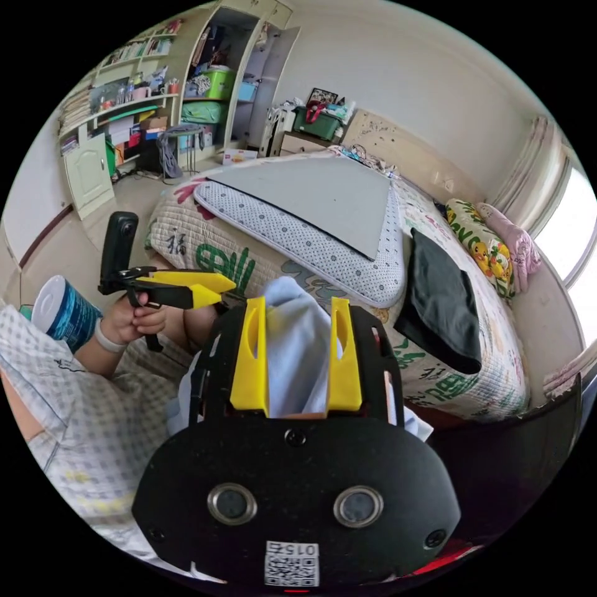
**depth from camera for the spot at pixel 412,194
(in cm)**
It's 166.9 cm away.

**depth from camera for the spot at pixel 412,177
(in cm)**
Depth: 215.0 cm.

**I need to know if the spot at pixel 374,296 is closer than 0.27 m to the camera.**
no

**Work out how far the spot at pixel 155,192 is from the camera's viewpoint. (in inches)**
Estimated at 57.7 in.

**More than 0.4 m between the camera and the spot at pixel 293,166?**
yes

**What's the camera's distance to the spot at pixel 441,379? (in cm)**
Approximately 48.5 cm.

